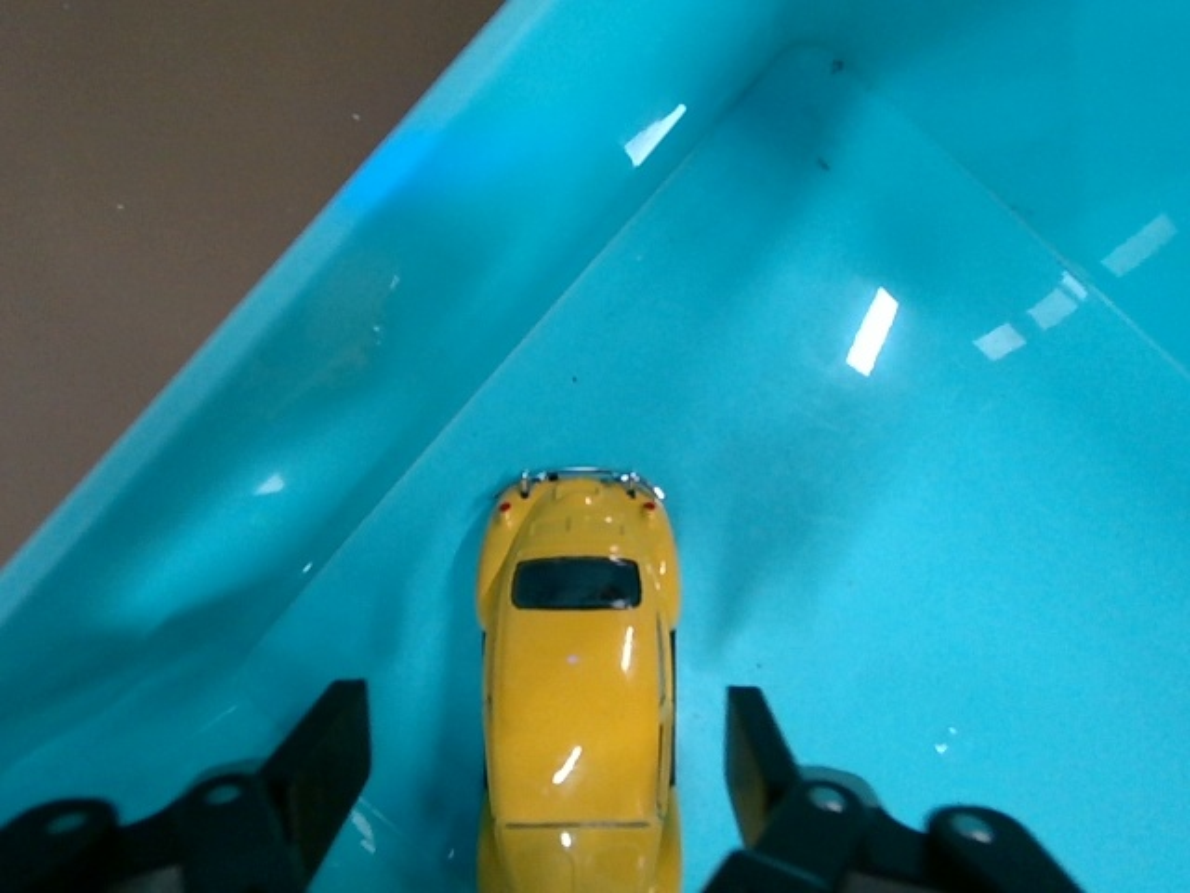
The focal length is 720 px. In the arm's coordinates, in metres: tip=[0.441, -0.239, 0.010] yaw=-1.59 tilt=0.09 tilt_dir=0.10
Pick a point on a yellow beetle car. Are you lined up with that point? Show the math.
Yellow beetle car: pixel (581, 590)
Going straight down, the gripper lands at: (552, 711)
Error right in the image ≈ 0.007 m
Error up in the image ≈ 0.031 m
Image right, in the arm's axes = (cos(yaw), sin(yaw)) = (cos(-1.59), sin(-1.59)) = (-0.019, -1.000)
Image up, in the arm's axes = (-sin(yaw), cos(yaw)) = (1.000, -0.019)
Move = error right × image right + error up × image up = 0.007 × (-0.019, -1.000) + 0.031 × (1.000, -0.019) = (0.031, -0.008) m
Goal = tip + move = (0.441, -0.239) + (0.031, -0.008) = (0.472, -0.247) m
Distance to move = √(0.031² + (-0.008)²) = 0.032 m
Lined up (within 0.02 m)? 0.032 ≥ 0.02, so no
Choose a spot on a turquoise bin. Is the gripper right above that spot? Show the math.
Turquoise bin: pixel (828, 265)
Going straight down, the gripper lands at: (552, 711)
Error right in the image ≈ 0.070 m
Error up in the image ≈ 0.105 m
Image right, in the arm's axes = (cos(yaw), sin(yaw)) = (cos(-1.59), sin(-1.59)) = (-0.019, -1.000)
Image up, in the arm's axes = (-sin(yaw), cos(yaw)) = (1.000, -0.019)
Move = error right × image right + error up × image up = 0.070 × (-0.019, -1.000) + 0.105 × (1.000, -0.019) = (0.104, -0.072) m
Goal = tip + move = (0.441, -0.239) + (0.104, -0.072) = (0.545, -0.311) m
Distance to move = √(0.104² + (-0.072)²) = 0.126 m
Lined up (within 0.02 m)? 0.126 ≥ 0.02, so no
